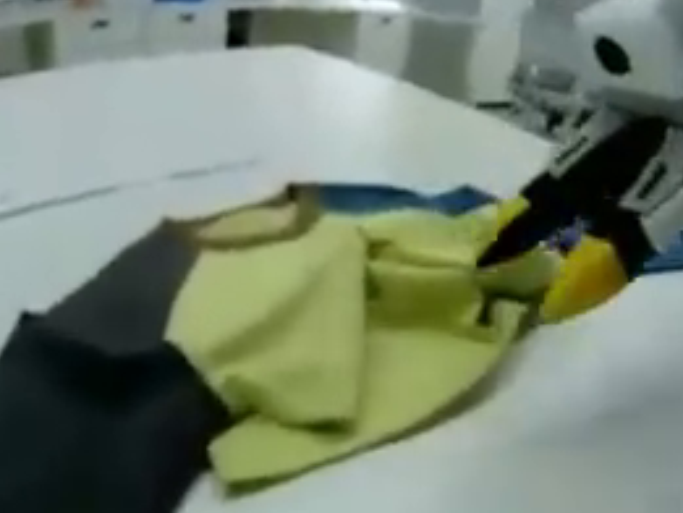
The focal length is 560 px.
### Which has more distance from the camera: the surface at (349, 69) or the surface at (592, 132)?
The surface at (349, 69)

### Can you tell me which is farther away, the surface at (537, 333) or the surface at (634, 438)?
The surface at (537, 333)

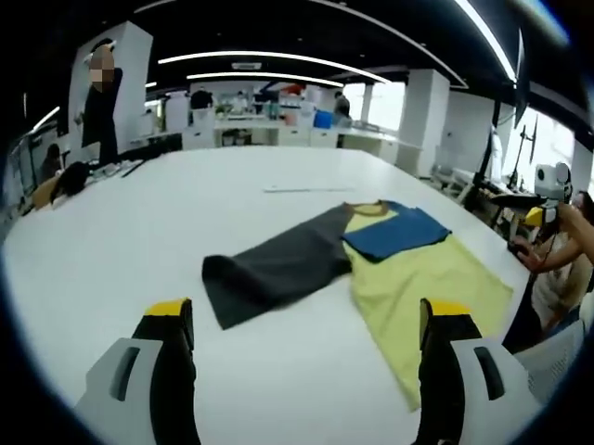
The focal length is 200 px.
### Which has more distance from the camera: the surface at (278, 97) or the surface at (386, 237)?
The surface at (278, 97)

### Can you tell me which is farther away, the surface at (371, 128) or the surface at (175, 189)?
The surface at (371, 128)

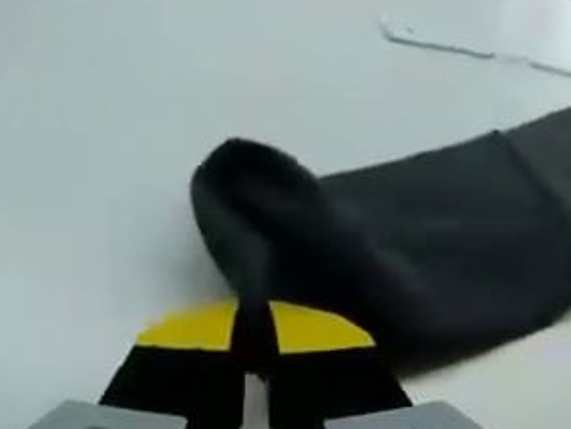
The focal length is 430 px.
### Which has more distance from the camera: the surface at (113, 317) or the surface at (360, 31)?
The surface at (360, 31)

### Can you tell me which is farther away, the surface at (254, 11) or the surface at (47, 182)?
The surface at (254, 11)

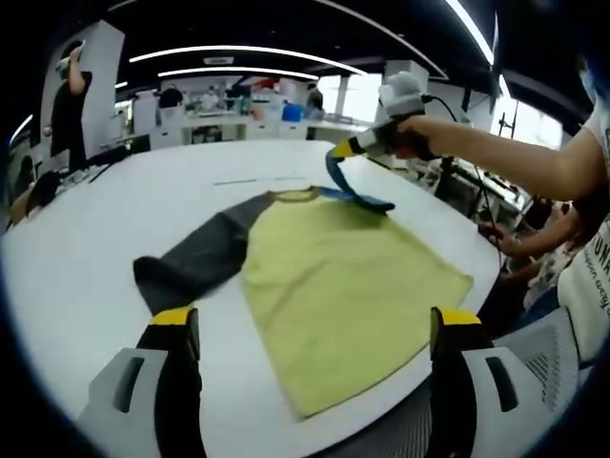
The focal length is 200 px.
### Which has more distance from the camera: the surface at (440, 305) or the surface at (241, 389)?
The surface at (440, 305)

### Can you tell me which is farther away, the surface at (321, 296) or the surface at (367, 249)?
The surface at (367, 249)

